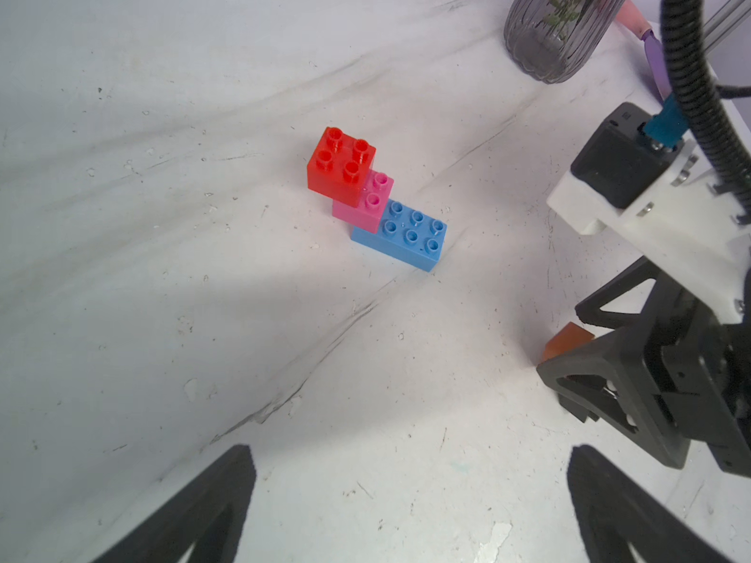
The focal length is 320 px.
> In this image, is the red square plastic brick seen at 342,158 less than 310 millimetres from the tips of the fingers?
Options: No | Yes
Yes
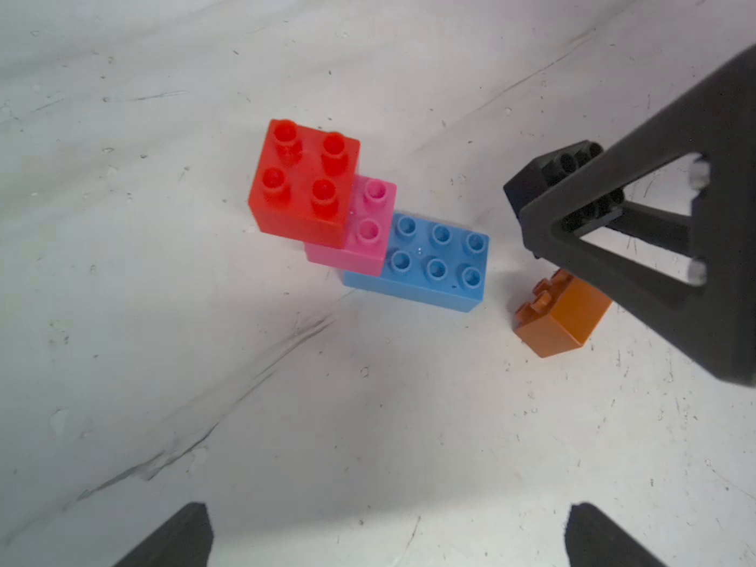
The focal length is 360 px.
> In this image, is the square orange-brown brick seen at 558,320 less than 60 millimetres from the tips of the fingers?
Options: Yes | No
No
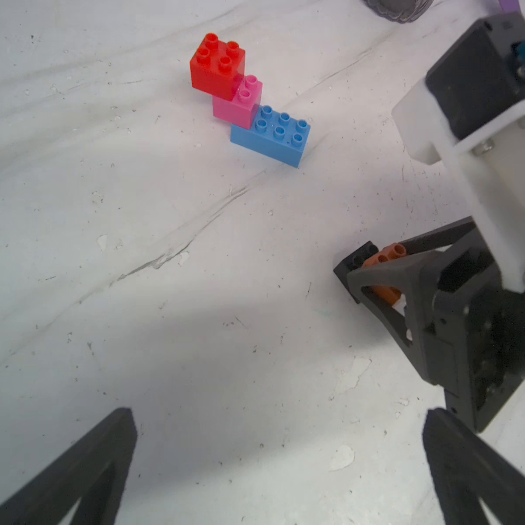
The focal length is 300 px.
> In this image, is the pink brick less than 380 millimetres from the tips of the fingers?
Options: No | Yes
Yes
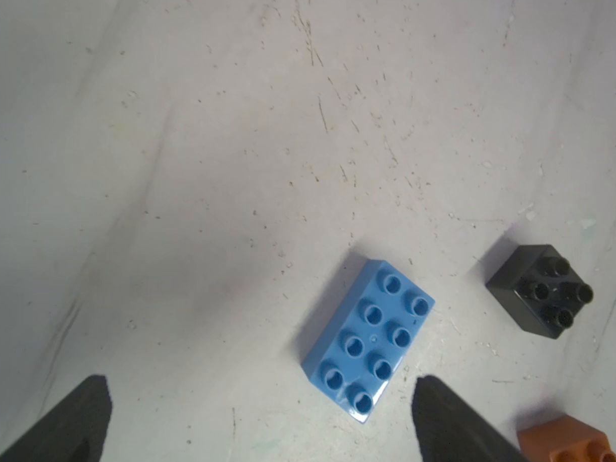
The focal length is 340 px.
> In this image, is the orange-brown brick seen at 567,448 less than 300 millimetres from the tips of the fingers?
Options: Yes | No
Yes
